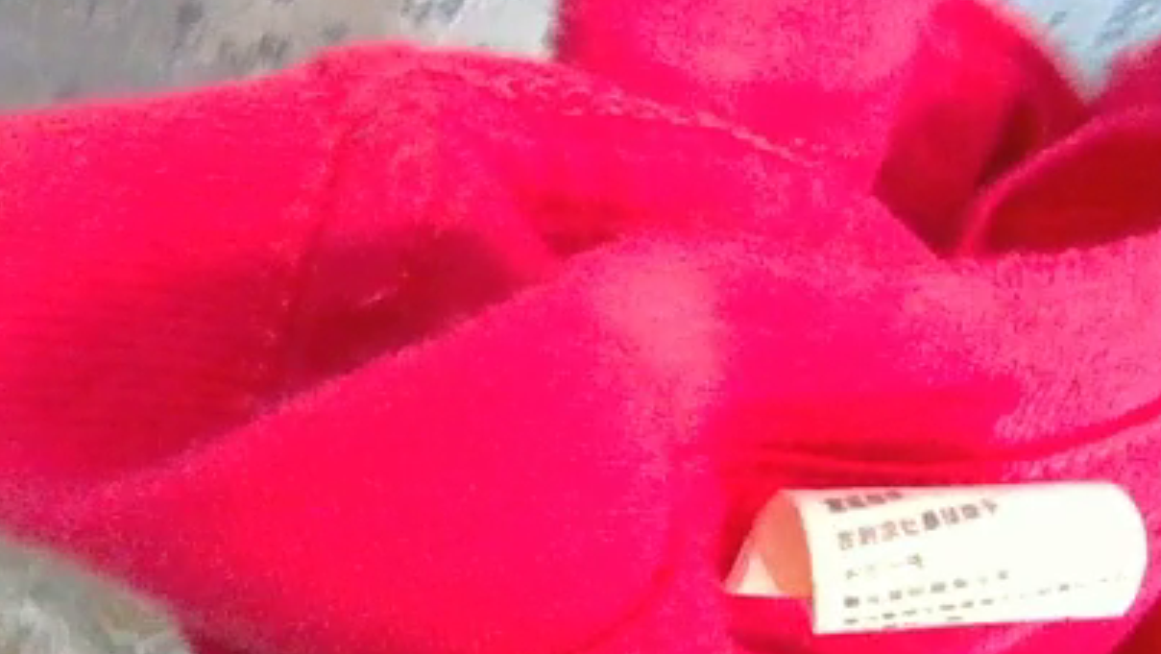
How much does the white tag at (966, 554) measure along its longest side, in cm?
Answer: 2.9 cm
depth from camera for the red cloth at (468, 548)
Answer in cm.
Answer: 6.0 cm
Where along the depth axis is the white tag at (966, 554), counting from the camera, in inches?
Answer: 3.1 in
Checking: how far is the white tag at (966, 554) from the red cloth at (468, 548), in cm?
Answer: 3.7 cm
